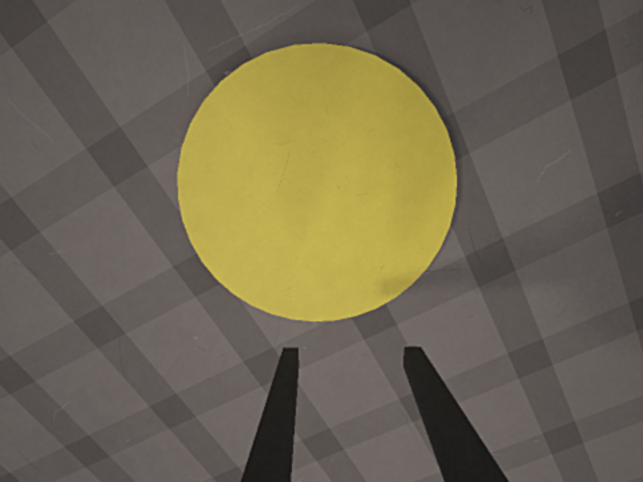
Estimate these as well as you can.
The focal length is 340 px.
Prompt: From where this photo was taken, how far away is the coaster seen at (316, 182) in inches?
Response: Approximately 4.8 in.

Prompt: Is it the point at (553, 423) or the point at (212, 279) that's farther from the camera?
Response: The point at (553, 423).

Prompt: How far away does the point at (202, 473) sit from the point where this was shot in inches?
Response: Approximately 6.8 in.

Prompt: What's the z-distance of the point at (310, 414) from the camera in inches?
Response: Approximately 6.4 in.

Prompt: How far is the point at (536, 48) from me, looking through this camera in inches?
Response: Approximately 4.5 in.

